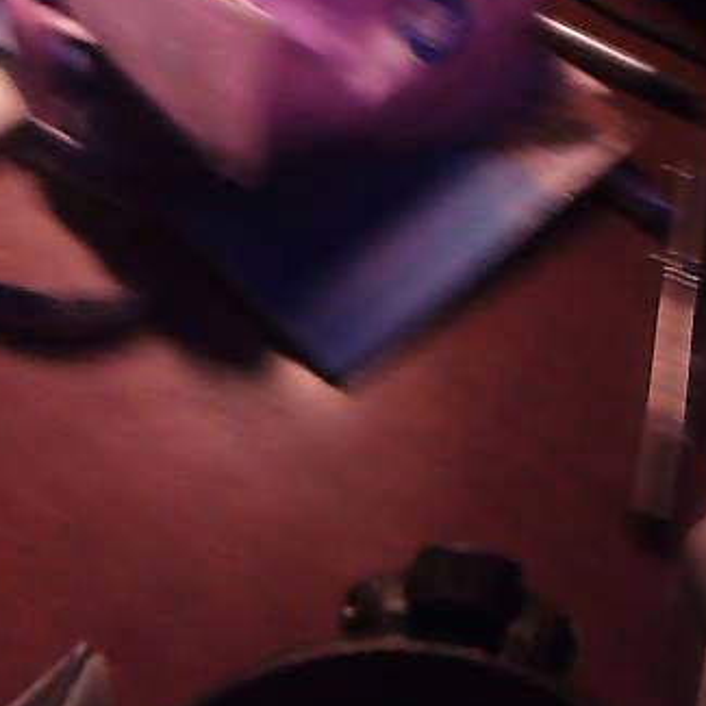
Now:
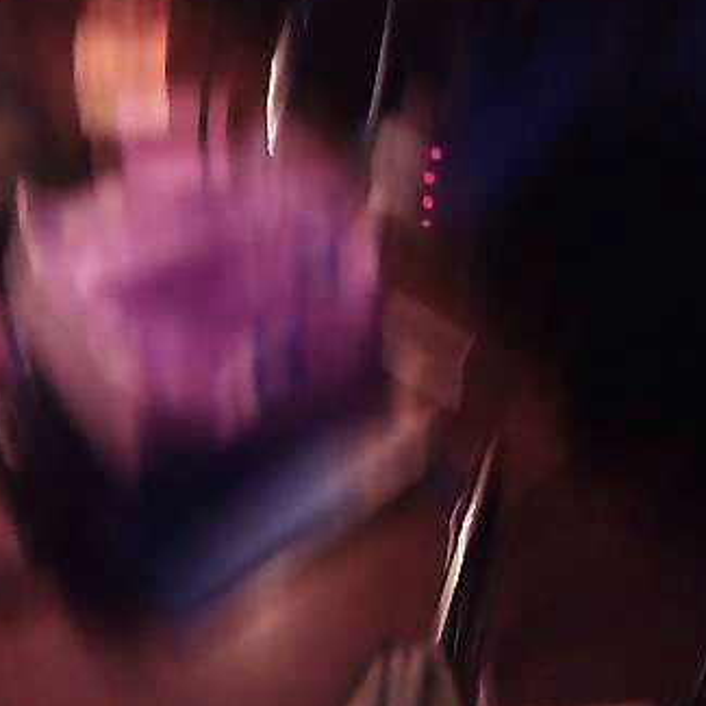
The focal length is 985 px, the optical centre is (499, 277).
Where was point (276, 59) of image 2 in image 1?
out of view
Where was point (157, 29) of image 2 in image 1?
out of view
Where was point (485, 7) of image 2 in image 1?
out of view
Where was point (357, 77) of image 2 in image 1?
out of view
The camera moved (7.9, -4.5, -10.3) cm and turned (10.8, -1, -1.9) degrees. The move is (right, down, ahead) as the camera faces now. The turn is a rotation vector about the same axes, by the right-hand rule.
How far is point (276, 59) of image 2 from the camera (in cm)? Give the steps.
Same point in image 1: out of view, so can't triangulate
Depth by eye ≈ 62.8 cm
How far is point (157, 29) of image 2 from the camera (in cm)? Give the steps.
Same point in image 1: out of view, so can't triangulate
Depth by eye ≈ 62.3 cm
